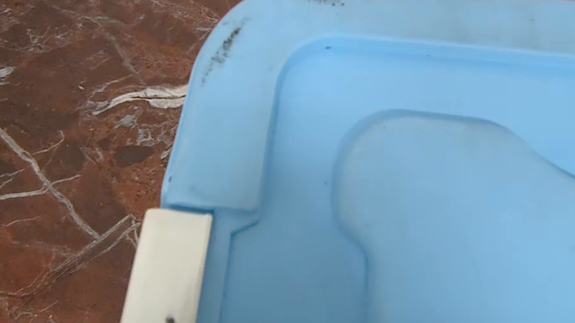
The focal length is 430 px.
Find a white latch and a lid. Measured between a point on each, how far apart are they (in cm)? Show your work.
White latch: at (165, 261), depth: about 10.1 cm
Lid: at (533, 261), depth: about 11.0 cm
Offset across the image: about 9.1 cm
Depth offset = 11.0 - 10.1 = 0.9 cm
Straight-line distance = sqrt(offset across the image^2 + depth offset^2) = sqrt(9.1^2 + 0.9^2) = 9.1 cm
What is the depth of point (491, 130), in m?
0.123
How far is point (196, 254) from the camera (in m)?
0.102
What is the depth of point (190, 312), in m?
0.097
